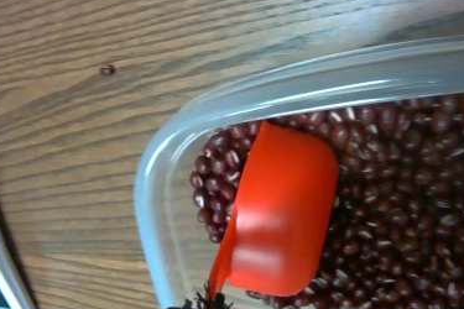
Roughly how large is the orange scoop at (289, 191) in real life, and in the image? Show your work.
Physical size ≈ 5.9 cm
Edges: (257, 291), (308, 133)
Size in pixels = √((308 - 257)² + (291 - 133)²) = 166 px
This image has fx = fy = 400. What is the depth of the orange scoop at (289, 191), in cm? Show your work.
Depth = focal length · physical size / size in pixels = 400 · 5.9 / 166 = 14.2 cm
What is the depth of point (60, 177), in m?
0.259
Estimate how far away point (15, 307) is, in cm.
30.4
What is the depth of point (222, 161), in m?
0.151
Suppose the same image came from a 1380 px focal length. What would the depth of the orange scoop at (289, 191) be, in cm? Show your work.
Depth = focal length · physical size / size in pixels = 1380 · 5.9 / 166 = 49.0 cm
